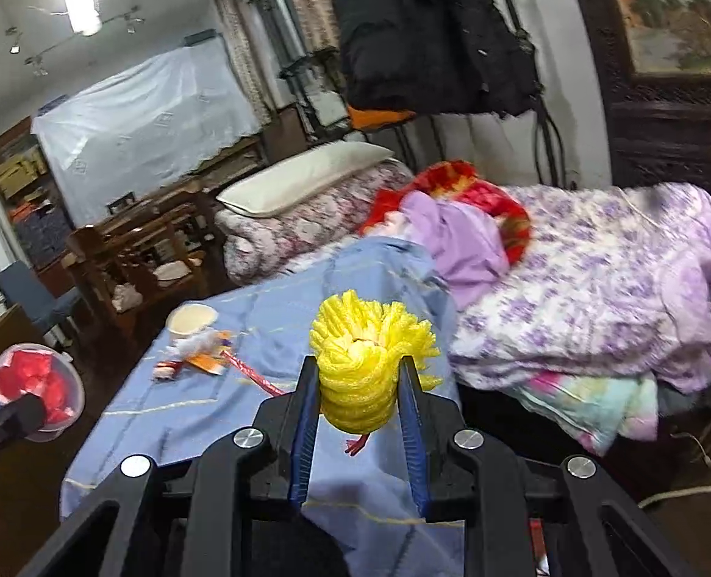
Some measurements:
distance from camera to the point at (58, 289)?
240.8 centimeters
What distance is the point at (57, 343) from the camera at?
242.0 centimeters
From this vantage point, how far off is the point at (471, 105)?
103.4 centimeters
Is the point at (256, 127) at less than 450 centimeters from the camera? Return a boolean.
true
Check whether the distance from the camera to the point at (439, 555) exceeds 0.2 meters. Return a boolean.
true
